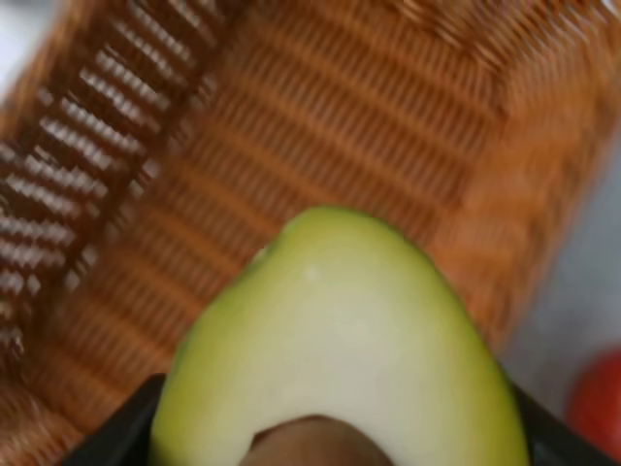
(1) What's the depth of the green fruit @ <335, 320> in this frame?
Solution: 91 mm
(2) the depth at point <400, 433>?
Solution: 87 mm
(3) what depth is point <610, 379> at
Solution: 216 mm
